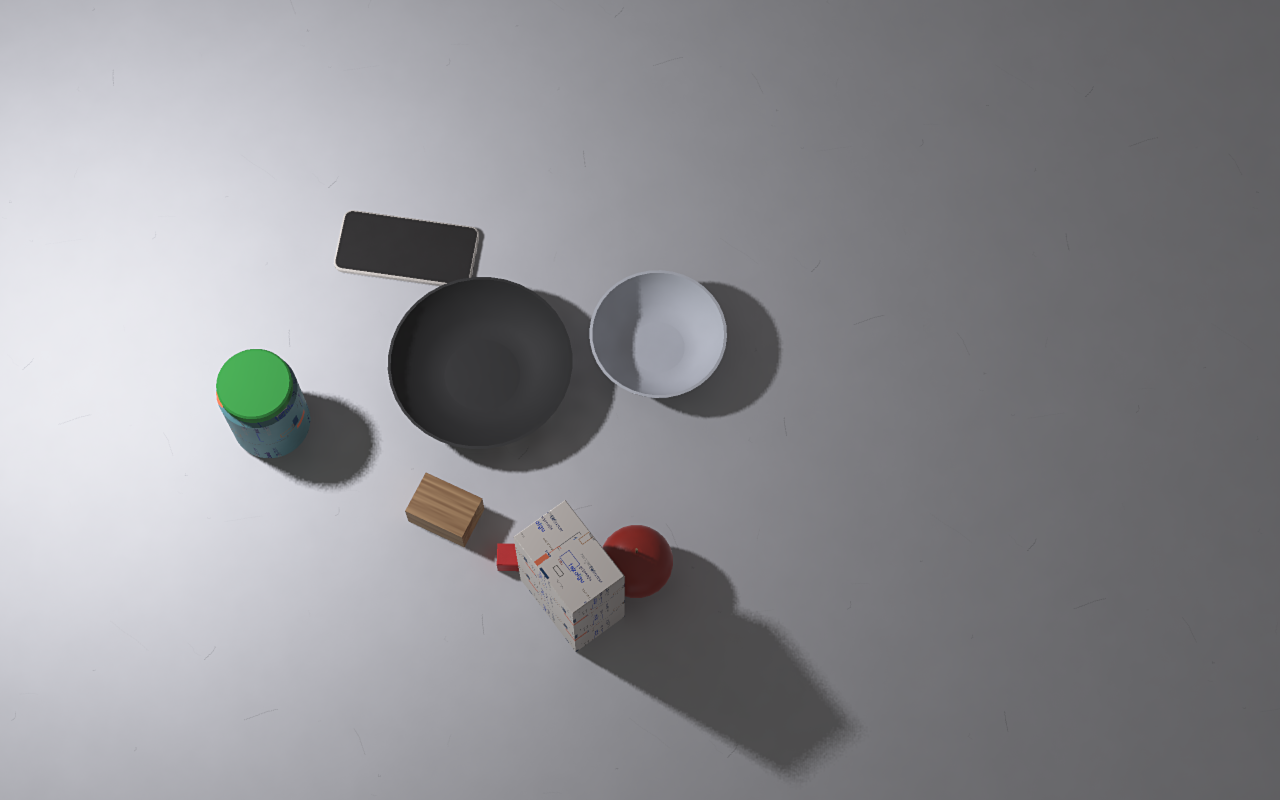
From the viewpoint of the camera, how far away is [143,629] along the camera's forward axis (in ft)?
6.977

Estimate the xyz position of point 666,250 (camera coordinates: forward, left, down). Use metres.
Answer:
(2.276, -0.029, -0.162)

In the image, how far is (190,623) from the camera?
2129 millimetres

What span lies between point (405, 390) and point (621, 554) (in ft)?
0.971

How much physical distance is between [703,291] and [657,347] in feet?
0.256

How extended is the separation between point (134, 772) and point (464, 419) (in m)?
0.485

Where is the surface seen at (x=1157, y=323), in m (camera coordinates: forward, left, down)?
(2.252, -0.553, -0.082)

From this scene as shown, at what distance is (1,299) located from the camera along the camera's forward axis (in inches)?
88.53

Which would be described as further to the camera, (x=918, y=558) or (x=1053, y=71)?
(x=1053, y=71)

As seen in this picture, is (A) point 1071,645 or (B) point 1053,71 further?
(B) point 1053,71

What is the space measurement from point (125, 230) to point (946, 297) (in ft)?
2.916

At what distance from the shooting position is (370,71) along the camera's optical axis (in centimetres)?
234.7

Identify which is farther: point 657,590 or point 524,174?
point 524,174

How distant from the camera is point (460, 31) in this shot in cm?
236.5

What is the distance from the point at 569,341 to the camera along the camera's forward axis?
2192 millimetres

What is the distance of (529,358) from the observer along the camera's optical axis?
87.63 inches

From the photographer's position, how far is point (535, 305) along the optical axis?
7.271 feet
